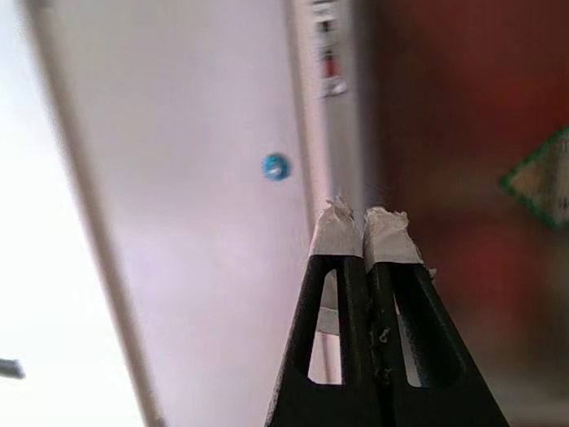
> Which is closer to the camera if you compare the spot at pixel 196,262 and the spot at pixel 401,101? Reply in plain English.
The spot at pixel 401,101 is closest.
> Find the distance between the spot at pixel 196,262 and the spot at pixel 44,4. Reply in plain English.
Best guess: 0.589 m.
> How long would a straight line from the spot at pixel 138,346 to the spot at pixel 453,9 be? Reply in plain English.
It comes to 1.096 m.
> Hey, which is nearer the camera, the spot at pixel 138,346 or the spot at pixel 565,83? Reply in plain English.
the spot at pixel 565,83
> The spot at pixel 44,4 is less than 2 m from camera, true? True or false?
true
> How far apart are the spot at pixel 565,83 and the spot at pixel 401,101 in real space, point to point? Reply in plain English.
About 0.190 m, straight-line.
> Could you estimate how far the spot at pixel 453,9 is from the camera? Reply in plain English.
I'd say 0.608 m.
